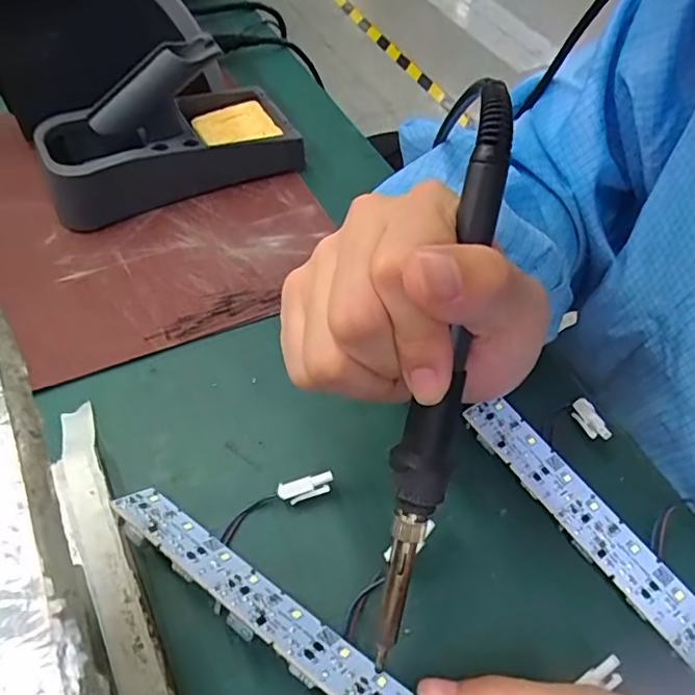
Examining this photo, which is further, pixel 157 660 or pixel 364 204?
pixel 157 660

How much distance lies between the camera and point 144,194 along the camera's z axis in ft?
1.251

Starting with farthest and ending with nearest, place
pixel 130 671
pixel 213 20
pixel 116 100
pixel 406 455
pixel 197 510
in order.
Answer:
pixel 213 20, pixel 116 100, pixel 197 510, pixel 130 671, pixel 406 455

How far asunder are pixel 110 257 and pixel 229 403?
135 mm

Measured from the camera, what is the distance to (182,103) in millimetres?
412

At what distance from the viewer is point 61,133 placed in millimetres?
387

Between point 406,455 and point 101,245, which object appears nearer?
point 406,455

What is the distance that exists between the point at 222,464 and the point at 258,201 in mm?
198

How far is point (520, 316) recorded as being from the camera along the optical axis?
17.7 centimetres

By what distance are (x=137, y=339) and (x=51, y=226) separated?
0.113m

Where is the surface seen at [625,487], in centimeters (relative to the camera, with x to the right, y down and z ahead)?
(16.5, 8.3, 34.4)

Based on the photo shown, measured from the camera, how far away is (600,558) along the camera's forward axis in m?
0.257

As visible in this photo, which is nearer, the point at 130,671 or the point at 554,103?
the point at 130,671

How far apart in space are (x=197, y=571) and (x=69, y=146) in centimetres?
30.5

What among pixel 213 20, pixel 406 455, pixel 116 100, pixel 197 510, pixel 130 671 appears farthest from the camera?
pixel 213 20

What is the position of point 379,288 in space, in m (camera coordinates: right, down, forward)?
(0.009, -0.017, 0.171)

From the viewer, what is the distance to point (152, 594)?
0.815 ft

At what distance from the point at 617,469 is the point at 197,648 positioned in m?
0.257

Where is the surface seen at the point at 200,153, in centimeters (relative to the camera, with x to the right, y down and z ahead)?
(-9.7, -12.8, 38.3)

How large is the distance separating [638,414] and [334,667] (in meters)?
0.239

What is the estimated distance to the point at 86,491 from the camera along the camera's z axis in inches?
10.64

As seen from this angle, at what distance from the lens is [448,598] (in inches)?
10.10

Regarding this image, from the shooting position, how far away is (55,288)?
1.162 ft
